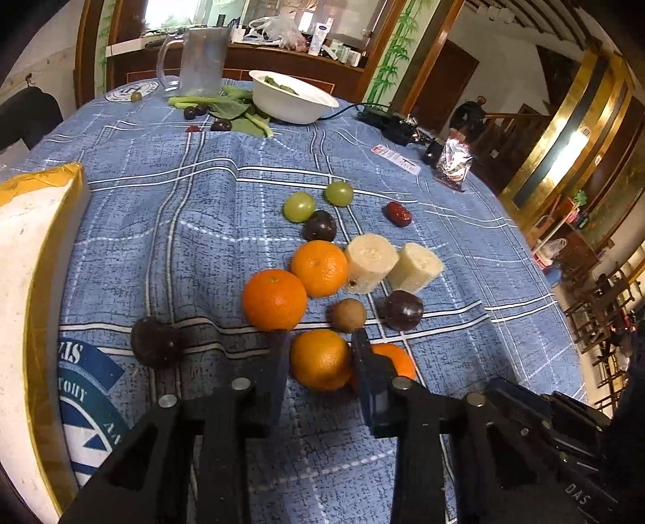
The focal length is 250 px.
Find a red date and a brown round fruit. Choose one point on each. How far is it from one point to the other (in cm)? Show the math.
Red date: at (397, 213), depth ~ 23.3 cm
Brown round fruit: at (348, 316), depth ~ 13.9 cm
Gap in the image plane ~ 10.2 cm
Depth gap = 23.3 - 13.9 = 9.4 cm
Total distance = sqrt(gap in the image plane**2 + depth gap**2) = sqrt(10.2**2 + 9.4**2) = 13.9 cm
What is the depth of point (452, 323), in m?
0.182
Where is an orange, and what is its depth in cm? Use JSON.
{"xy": [320, 360], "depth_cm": 10.8}
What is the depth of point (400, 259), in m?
0.174
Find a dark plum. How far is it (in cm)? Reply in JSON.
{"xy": [403, 310], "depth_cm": 15.1}
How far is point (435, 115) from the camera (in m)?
3.658
